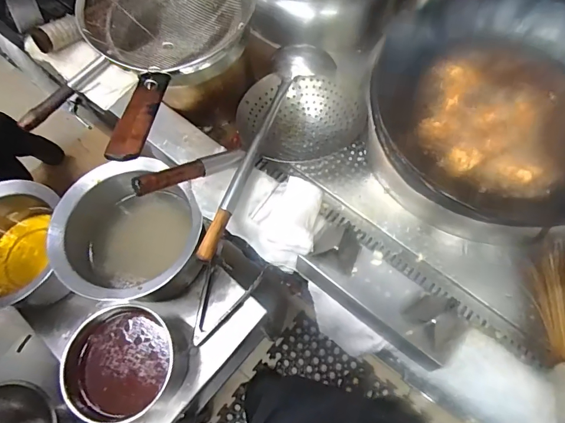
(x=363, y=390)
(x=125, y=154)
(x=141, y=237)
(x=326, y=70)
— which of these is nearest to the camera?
(x=125, y=154)

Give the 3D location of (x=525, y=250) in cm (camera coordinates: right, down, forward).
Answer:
(41.7, 6.5, 67.6)

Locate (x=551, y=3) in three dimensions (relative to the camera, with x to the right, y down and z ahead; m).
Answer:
(0.471, -0.365, 0.669)

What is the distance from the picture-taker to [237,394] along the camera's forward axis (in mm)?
1336

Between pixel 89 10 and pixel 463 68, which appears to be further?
pixel 463 68

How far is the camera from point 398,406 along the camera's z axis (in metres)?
1.327

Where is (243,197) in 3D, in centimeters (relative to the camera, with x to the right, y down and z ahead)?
(-6.3, -2.6, 68.6)

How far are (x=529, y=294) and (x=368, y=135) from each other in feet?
1.256

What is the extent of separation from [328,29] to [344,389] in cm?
109.0

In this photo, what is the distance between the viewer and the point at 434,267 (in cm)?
71.1

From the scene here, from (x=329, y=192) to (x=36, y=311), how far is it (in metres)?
0.668

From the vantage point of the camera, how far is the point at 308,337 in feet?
4.598

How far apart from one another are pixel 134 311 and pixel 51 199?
29.8 cm

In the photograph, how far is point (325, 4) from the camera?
2.775 ft

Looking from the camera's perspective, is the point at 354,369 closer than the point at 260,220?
No

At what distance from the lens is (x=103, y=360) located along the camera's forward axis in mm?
798

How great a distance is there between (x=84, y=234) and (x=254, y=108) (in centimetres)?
44.2

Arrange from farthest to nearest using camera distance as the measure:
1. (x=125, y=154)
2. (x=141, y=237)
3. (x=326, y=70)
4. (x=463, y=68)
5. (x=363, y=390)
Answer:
(x=363, y=390) → (x=141, y=237) → (x=326, y=70) → (x=463, y=68) → (x=125, y=154)

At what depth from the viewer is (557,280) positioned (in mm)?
603

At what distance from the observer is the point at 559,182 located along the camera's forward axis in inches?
23.82

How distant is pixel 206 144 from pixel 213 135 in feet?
0.297

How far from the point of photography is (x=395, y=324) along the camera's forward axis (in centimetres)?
60.2

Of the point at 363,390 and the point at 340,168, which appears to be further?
the point at 363,390
